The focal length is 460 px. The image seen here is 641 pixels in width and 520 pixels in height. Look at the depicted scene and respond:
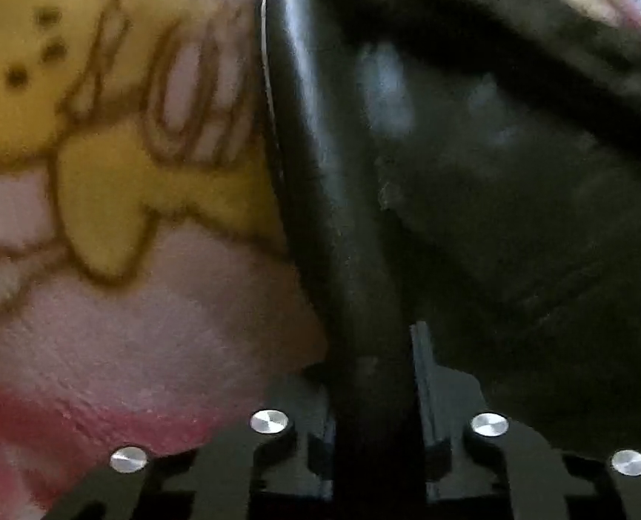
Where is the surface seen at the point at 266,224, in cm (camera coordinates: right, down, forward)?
(-2.0, -1.3, 16.5)

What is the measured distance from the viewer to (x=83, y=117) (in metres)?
0.154

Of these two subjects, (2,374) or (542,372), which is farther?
(542,372)

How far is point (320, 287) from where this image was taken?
0.122m

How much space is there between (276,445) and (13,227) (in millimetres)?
113

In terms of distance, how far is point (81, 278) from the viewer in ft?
0.427

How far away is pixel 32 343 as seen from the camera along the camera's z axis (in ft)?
0.376

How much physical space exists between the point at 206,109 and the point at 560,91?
24.7 centimetres

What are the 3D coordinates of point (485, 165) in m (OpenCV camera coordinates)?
(0.077, -0.044, 0.202)

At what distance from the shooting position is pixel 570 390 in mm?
153

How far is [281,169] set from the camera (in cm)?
14.0

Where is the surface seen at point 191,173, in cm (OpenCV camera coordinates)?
(-4.8, -3.1, 16.3)

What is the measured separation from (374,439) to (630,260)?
20.5cm

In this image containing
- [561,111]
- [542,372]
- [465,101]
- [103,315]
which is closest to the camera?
[103,315]

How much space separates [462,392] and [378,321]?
0.097ft

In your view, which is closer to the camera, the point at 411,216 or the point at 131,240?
the point at 131,240

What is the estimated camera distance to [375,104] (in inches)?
7.86

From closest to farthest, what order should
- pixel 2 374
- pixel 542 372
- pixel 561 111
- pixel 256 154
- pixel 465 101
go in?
1. pixel 2 374
2. pixel 542 372
3. pixel 256 154
4. pixel 465 101
5. pixel 561 111

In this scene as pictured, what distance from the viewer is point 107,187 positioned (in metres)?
0.147

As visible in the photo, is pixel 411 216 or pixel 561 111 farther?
pixel 561 111

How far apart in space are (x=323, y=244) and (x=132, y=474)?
0.078 m

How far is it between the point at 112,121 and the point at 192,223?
5.4 cm

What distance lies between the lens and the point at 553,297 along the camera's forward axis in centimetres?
17.5
